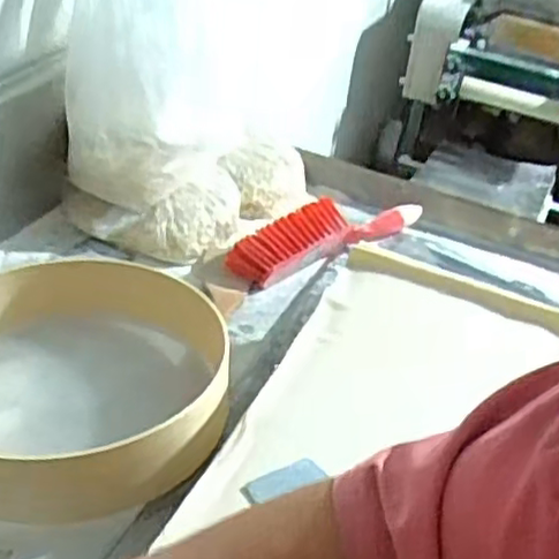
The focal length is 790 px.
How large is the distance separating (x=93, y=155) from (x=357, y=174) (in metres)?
0.396

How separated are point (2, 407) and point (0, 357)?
0.064 m

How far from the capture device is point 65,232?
38.58 inches

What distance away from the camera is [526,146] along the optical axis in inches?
87.18

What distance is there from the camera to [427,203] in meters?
1.095

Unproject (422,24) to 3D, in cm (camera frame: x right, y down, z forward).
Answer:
(33.3, -59.1, 187.4)

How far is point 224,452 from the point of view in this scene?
604mm

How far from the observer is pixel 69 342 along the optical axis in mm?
814

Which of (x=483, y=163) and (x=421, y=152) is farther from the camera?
(x=421, y=152)

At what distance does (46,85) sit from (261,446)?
0.550m

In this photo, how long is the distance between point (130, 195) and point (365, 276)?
0.327 meters

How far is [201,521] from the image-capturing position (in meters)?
0.556

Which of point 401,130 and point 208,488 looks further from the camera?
point 401,130

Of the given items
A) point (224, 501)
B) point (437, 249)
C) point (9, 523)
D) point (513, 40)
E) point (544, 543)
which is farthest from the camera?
point (513, 40)

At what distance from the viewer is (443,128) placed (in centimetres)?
246.4

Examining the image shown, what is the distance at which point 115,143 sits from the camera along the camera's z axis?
0.945 metres

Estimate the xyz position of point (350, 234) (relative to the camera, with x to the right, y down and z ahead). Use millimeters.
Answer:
(92, -57, 1011)

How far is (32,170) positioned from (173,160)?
178mm

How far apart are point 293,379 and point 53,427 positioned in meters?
0.225

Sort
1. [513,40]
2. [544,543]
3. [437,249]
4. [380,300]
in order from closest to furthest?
[544,543] < [380,300] < [437,249] < [513,40]

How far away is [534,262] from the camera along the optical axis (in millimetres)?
1079

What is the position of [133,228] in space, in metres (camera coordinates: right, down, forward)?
(-0.178, -0.061, 0.974)

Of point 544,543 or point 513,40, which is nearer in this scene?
point 544,543
